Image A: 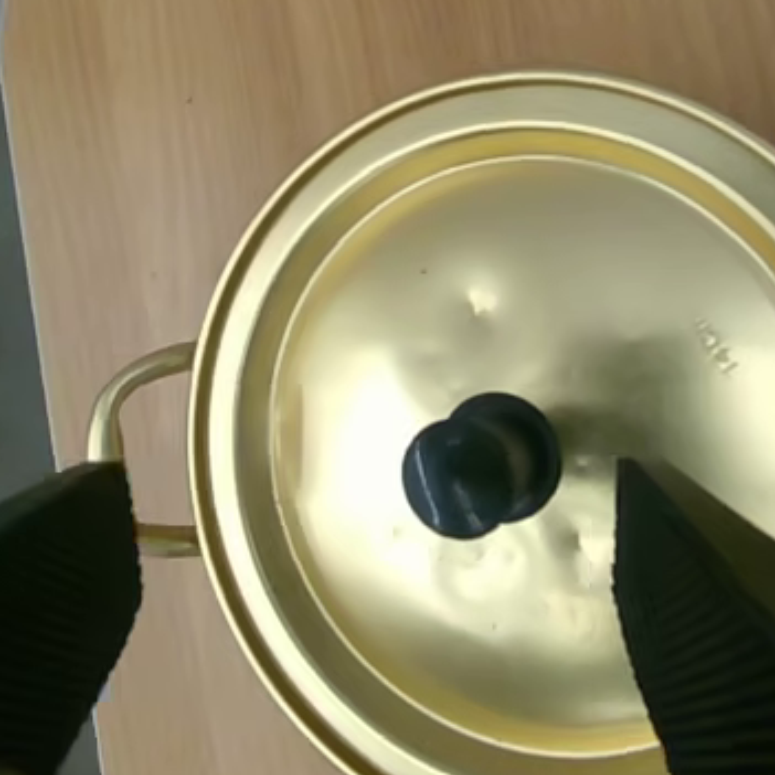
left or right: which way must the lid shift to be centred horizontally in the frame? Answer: left
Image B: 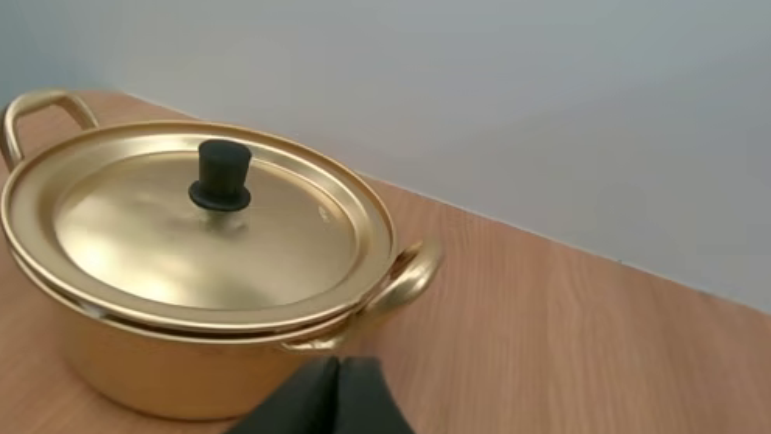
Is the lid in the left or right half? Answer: left
